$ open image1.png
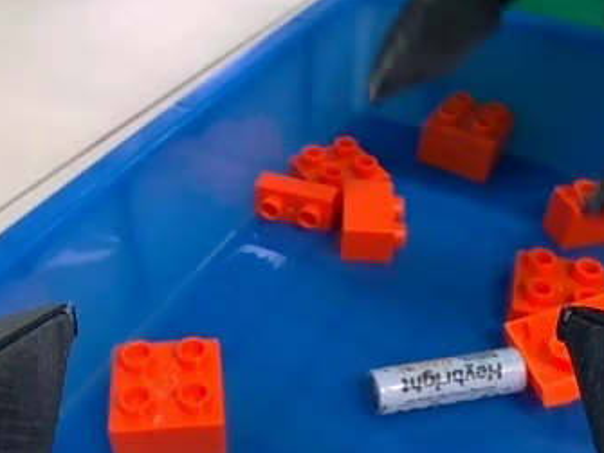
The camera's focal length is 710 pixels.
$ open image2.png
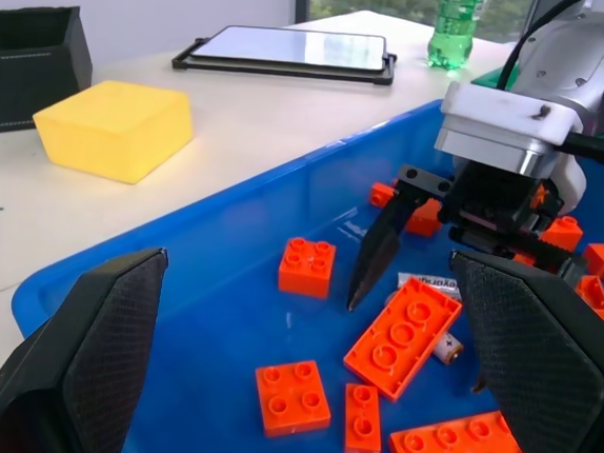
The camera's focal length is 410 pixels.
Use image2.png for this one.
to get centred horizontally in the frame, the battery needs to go left.
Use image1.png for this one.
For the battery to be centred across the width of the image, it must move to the left.
